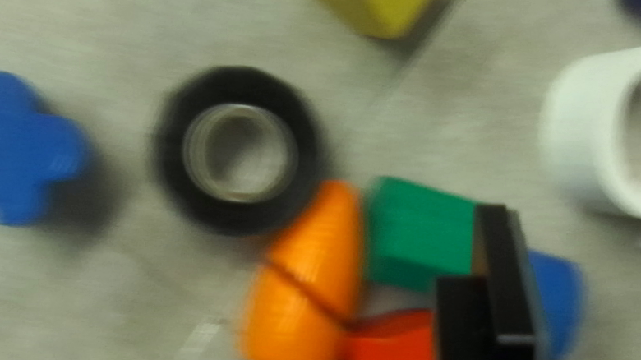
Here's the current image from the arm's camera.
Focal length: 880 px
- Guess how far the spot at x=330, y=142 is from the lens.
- Relative to the camera, the spot at x=330, y=142 sits at a depth of 32.7 centimeters.
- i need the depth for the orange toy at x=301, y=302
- Looking through the camera, the orange toy at x=301, y=302 is about 29.0 centimeters away.
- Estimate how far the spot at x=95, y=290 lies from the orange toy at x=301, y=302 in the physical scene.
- The real-world distance between the orange toy at x=301, y=302 and the spot at x=95, y=290 is approximately 7.3 centimeters.
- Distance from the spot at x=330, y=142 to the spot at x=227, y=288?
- As the crow flies, the spot at x=227, y=288 to the spot at x=330, y=142 is 6.5 centimeters.
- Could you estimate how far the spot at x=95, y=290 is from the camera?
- The distance from the camera to the spot at x=95, y=290 is 30.7 centimeters.
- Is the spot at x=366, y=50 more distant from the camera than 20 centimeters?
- Yes
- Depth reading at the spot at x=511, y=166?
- In this image, the depth of the spot at x=511, y=166 is roughly 34.5 centimeters.
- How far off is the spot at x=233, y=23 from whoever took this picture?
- Measured from the camera, the spot at x=233, y=23 is 31.6 centimeters away.
